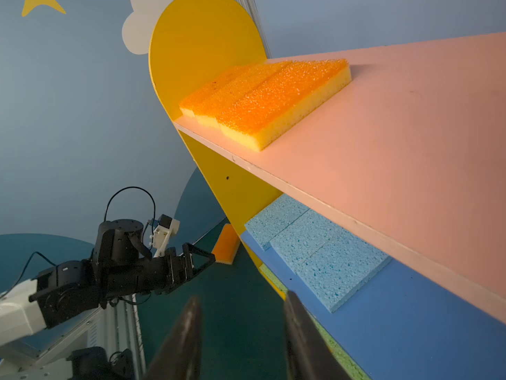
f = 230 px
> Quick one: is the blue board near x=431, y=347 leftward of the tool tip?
No.
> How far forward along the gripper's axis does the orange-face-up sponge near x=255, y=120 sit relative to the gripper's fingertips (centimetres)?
12.8 centimetres.
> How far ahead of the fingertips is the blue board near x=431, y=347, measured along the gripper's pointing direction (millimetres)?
87 millimetres.
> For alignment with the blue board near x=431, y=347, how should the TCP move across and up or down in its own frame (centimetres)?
Right 21.7 centimetres / down 19.4 centimetres.
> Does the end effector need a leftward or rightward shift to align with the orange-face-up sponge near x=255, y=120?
Right.
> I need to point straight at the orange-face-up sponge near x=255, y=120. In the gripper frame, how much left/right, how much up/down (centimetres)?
Right 1.7 centimetres / up 3.6 centimetres.
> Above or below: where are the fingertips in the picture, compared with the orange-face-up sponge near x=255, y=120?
Below.
